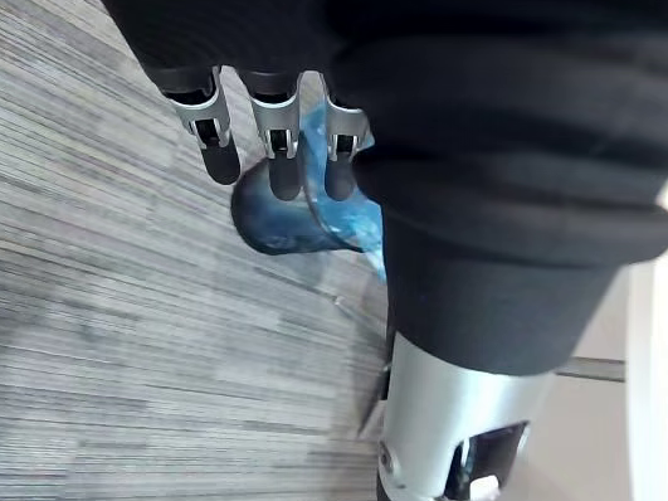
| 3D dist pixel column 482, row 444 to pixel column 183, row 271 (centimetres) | 59.6 |
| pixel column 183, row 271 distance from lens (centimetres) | 61.9 |
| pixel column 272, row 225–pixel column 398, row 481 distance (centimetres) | 52.3 |
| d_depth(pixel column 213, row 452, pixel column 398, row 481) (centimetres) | 53.8 |
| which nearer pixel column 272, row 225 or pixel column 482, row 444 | pixel column 482, row 444 |
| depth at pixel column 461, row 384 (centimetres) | 7.7 |
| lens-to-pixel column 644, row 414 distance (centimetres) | 32.1 |
